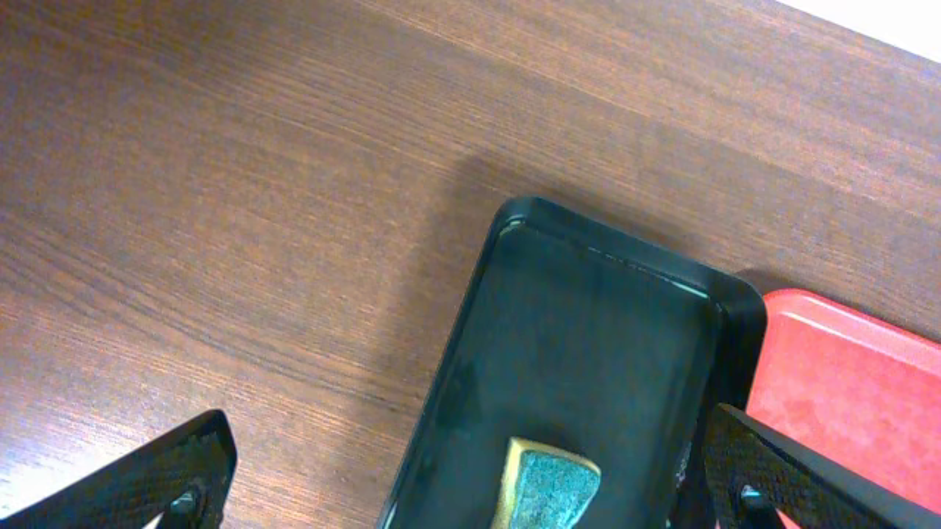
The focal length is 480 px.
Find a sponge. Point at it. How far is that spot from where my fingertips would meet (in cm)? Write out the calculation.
Where the fingertips would meet: pixel (466, 434), depth ≈ 9.5 cm
Sponge: pixel (552, 492), depth ≈ 28.1 cm
Forward = object depth − fingertip depth = 28.1 − 9.5 = 18.6 cm
Right of the fingertips ≈ 4.9 cm
Down from the fingertips ≈ 10.1 cm
Total distance = √(forward² + right² + down²) = √(18.6² + 4.9² + 10.1²) = 21.7 cm
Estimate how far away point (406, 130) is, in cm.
34.8
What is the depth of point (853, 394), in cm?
34.2
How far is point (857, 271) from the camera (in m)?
0.36
